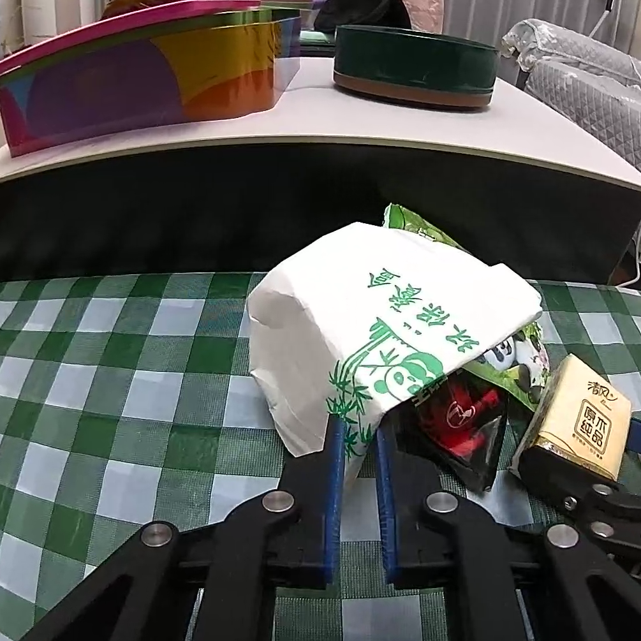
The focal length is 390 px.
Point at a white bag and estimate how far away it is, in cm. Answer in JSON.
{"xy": [373, 313], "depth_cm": 13.8}
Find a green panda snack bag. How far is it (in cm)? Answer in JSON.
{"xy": [515, 365], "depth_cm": 19.4}
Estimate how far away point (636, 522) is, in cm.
9.1
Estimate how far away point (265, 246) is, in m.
0.25
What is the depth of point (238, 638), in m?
0.04
